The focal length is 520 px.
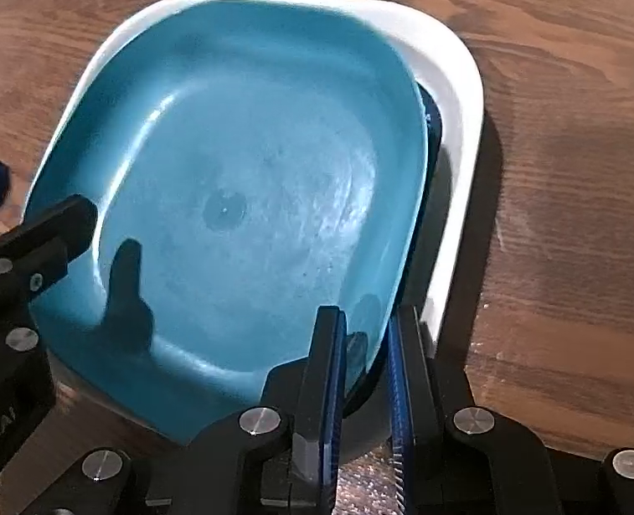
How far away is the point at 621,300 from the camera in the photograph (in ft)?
0.447

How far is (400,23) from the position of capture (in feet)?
0.481

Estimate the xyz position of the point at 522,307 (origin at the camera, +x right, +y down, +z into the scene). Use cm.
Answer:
(6.0, 1.6, 14.4)

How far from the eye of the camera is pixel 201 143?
0.160 metres

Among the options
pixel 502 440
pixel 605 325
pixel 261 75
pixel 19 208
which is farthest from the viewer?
pixel 19 208

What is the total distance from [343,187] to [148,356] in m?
0.074

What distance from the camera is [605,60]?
157 mm

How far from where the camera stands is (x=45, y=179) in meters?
0.151

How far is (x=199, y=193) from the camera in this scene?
157 millimetres

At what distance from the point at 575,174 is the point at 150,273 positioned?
13.8 cm

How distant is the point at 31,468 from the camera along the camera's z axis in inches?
6.48

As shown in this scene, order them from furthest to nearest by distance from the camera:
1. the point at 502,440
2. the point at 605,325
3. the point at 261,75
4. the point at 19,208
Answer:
1. the point at 19,208
2. the point at 261,75
3. the point at 605,325
4. the point at 502,440

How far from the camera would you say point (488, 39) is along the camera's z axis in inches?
6.70

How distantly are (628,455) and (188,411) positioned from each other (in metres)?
0.105

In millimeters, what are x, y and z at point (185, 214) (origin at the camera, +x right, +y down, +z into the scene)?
(-41, -12, 156)

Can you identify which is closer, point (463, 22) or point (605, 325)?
point (605, 325)

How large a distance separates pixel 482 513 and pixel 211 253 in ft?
0.354

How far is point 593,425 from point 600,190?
0.074 m

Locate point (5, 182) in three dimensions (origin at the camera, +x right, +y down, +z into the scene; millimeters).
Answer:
(-110, -22, 157)

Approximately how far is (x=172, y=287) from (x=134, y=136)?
5.7 centimetres

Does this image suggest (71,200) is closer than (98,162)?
Yes

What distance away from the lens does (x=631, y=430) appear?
12.6 cm
